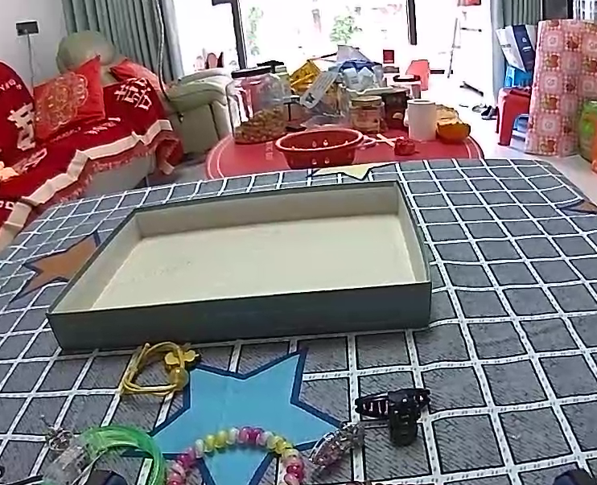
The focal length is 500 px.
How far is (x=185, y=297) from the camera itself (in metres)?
0.40

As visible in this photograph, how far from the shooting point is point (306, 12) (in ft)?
14.68

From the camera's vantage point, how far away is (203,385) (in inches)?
11.90

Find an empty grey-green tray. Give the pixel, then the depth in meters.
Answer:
[239,317], 0.331 meters

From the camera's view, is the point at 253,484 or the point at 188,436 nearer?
the point at 253,484

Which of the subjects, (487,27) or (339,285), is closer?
(339,285)

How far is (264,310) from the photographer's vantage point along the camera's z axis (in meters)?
0.33

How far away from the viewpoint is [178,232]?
53.0cm

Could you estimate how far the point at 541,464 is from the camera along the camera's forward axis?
210mm

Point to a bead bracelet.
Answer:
[235,478]

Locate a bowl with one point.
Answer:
(319,144)

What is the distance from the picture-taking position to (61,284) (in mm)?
472

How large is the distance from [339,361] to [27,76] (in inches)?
123.75

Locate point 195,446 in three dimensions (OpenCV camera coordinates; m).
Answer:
(-0.057, 0.108, 0.247)

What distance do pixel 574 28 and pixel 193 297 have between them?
2.61m

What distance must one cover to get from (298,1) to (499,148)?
2.79 m

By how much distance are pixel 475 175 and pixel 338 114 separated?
0.84 metres

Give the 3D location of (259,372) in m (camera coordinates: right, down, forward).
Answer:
(-0.025, 0.082, 0.307)

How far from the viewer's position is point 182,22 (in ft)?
11.48

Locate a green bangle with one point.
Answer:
[146,458]

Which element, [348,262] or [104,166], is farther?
[104,166]
